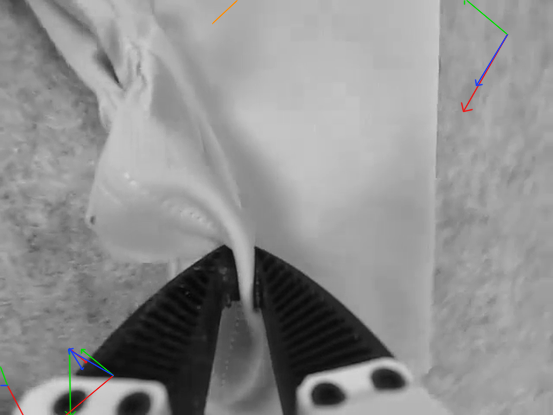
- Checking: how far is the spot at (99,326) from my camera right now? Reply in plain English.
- The spot at (99,326) is at a depth of 18.0 cm.
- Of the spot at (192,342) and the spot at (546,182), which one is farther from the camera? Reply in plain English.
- Of the spot at (546,182) and the spot at (192,342), the one with the larger depth is the spot at (546,182).
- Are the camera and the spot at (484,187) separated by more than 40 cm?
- no
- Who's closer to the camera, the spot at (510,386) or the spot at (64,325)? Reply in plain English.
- Comparing the spot at (510,386) and the spot at (64,325), the smaller distance from the camera belongs to the spot at (64,325).
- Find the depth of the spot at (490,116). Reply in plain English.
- Relative to the camera, the spot at (490,116) sits at a depth of 15.6 cm.
